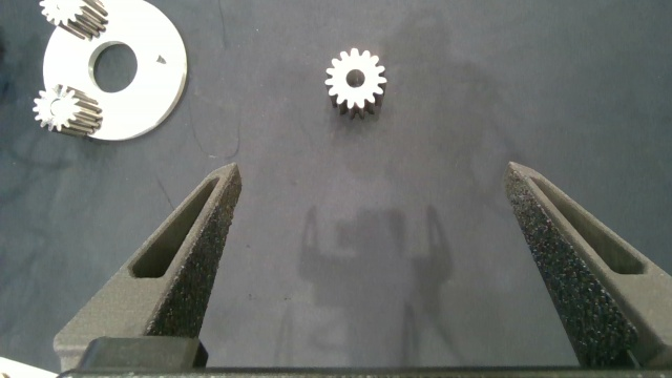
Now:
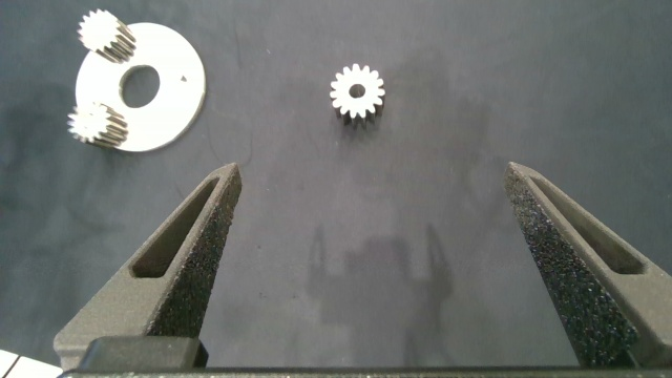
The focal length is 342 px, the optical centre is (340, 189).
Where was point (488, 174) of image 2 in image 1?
[495, 171]
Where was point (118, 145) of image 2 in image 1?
[91, 133]
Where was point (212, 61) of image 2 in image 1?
[194, 39]
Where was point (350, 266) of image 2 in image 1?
[345, 267]
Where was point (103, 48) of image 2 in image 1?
[67, 22]
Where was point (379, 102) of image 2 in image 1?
[379, 91]
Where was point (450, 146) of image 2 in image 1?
[456, 140]
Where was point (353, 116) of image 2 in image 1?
[350, 106]
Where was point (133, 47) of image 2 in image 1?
[104, 22]
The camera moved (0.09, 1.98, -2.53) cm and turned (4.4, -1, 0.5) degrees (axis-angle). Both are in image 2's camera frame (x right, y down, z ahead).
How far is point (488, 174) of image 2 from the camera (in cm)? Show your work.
In image 1: (495, 171)
Lens distortion: small
Without the rotation = (495, 171) rotated by (-4.4, 1, -0.5) degrees = (502, 196)
Shift in y = 196 − 174 = 22 px
Pixels from centre = 196 − 189 = 7 px
Depth = (focal length × move down − pixels from centre × move ahead) / shift = (342 × 1.98 − 7 × (-2.53)) / 22 = (677.16 − (-17.71)) / 22 = 694.87 / 22 = 31.6 cm
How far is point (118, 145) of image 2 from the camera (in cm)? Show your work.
In image 1: (91, 133)
Lens distortion: small
Without the rotation = (91, 133) rotated by (-4.4, 1, -0.5) degrees = (102, 162)
Shift in y = 162 − 145 = 17 px
Pixels from centre = 162 − 189 = -27 px
Depth = (focal length × move down − pixels from centre × move ahead) / shift = (342 × 1.98 − (-27) × (-2.53)) / 17 = (677.16 − 68.31) / 17 = 608.85 / 17 = 35.8 cm
